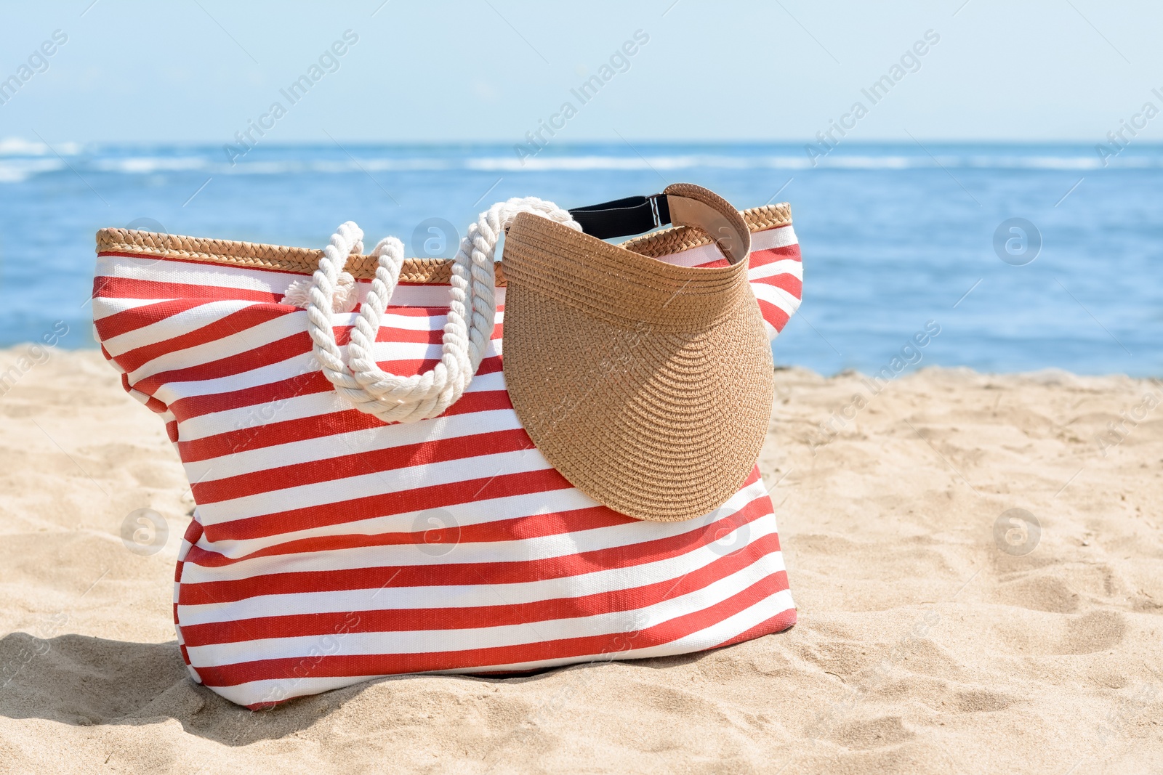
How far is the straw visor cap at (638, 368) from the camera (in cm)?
199.3
